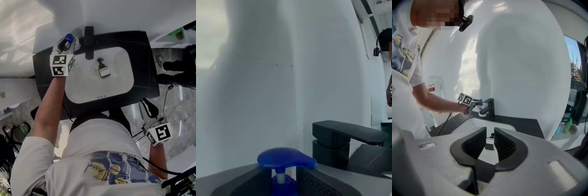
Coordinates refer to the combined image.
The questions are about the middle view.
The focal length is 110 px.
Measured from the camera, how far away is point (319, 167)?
0.08 meters

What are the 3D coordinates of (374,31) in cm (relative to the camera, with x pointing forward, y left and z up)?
(234.3, -208.2, 173.9)

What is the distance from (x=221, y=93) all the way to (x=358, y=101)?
48.0 centimetres

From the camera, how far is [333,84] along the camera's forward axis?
0.28 meters

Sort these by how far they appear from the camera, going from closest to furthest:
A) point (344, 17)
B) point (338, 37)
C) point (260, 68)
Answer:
point (260, 68), point (338, 37), point (344, 17)

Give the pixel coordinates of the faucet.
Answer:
(347,140)

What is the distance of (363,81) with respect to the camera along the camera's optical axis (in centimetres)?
52.2

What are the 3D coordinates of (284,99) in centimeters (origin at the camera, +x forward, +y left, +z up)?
(16.2, 1.4, -0.3)

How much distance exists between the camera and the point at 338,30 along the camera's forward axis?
1.162 ft

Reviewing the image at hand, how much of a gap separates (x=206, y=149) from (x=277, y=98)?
10.8cm

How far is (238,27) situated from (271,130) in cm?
14.3

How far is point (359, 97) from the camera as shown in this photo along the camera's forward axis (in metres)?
0.44

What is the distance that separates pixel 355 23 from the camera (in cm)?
60.0

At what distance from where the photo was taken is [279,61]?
16.1cm

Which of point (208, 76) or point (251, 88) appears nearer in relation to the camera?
point (208, 76)

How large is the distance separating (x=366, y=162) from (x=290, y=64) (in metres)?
0.39

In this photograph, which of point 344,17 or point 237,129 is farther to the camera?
point 344,17

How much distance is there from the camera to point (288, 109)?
16.6 cm
